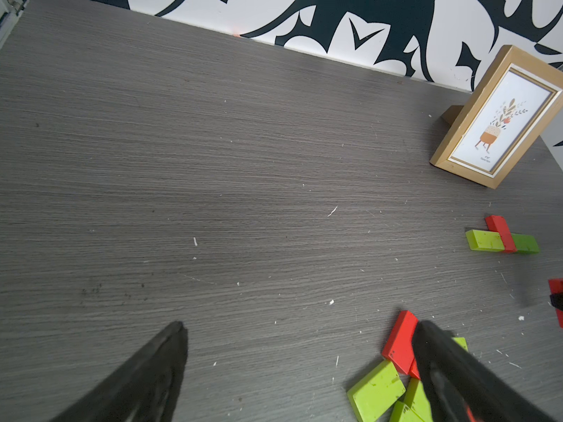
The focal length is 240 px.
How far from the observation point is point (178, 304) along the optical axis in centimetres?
25.4

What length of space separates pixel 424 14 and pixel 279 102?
0.379 m

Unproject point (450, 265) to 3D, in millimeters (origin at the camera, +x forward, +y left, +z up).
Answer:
(352, -263, -79)

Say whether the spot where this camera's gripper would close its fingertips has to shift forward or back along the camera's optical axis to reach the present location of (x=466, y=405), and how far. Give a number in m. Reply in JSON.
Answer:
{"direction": "back", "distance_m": 0.028}

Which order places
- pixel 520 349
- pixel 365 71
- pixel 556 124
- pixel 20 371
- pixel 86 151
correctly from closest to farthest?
pixel 20 371 → pixel 86 151 → pixel 520 349 → pixel 365 71 → pixel 556 124

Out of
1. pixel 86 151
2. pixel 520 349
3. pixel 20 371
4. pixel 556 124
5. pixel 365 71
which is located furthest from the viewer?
pixel 556 124

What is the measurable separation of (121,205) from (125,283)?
8.5cm

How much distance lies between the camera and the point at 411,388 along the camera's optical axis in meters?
0.264

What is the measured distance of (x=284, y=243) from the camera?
30.7 cm

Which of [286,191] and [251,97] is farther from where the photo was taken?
[251,97]

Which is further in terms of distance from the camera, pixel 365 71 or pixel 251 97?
pixel 365 71

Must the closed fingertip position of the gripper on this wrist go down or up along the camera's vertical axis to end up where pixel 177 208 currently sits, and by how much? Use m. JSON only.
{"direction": "up", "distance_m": 0.050}

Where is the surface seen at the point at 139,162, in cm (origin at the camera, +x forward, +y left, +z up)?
(30.7, 17.8, 5.8)

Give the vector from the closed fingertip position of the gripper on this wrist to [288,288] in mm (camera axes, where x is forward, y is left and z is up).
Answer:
(189, -3, -39)

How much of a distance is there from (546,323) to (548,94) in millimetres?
346

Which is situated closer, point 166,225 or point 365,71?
point 166,225

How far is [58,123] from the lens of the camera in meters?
0.303

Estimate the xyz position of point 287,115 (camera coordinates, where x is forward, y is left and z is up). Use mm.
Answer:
(401, -12, 155)

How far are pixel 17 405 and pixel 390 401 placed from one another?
328 mm

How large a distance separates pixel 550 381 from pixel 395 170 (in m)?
0.355

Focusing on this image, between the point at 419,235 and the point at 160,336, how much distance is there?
38.0cm

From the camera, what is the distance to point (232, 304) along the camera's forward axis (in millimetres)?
265

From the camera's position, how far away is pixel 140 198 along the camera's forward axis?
0.289m

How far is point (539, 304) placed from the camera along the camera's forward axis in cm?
36.3

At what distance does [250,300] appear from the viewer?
0.888 ft

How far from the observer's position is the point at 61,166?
0.283m

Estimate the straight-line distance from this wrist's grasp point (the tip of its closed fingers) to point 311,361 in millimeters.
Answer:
197
